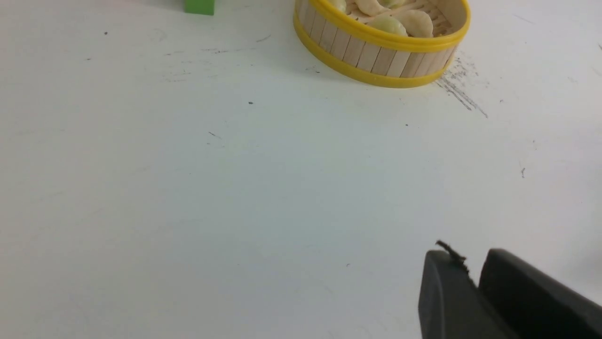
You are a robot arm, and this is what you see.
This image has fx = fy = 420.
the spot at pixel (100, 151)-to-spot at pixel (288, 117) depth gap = 7.7 centimeters
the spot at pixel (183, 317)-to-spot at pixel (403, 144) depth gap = 16.3 centimeters
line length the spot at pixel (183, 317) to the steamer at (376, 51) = 34.9 centimeters
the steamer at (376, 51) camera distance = 48.8 centimeters
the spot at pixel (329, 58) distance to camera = 51.8 centimeters
